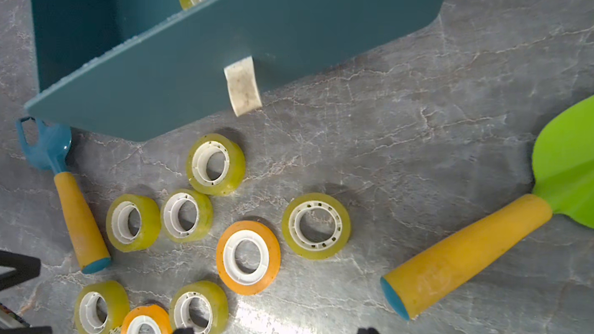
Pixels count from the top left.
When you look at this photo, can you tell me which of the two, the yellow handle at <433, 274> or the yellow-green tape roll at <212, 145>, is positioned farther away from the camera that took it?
yellow-green tape roll
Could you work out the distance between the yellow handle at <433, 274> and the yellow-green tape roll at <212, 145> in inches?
7
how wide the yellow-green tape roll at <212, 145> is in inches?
2
